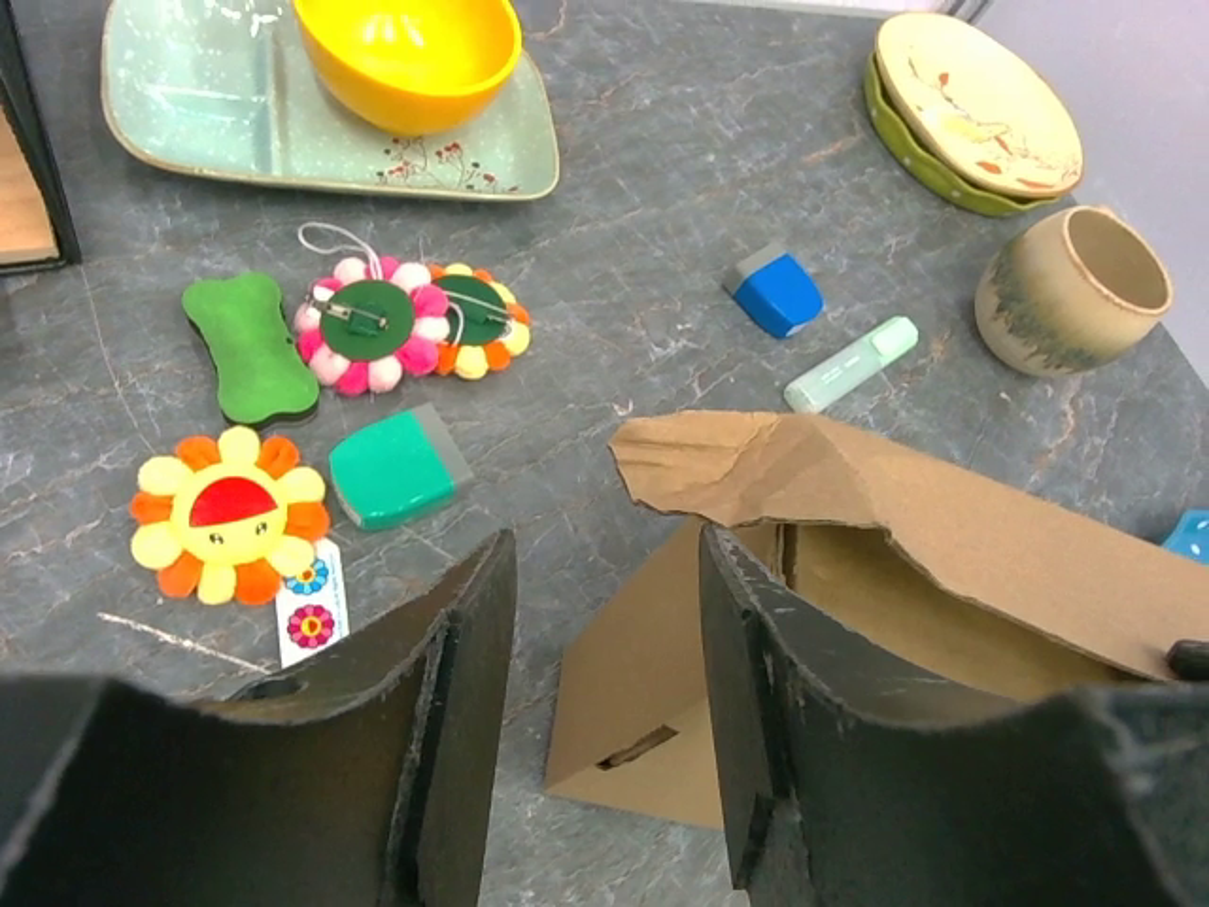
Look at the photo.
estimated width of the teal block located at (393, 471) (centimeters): 5.2
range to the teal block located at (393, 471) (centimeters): 31.0
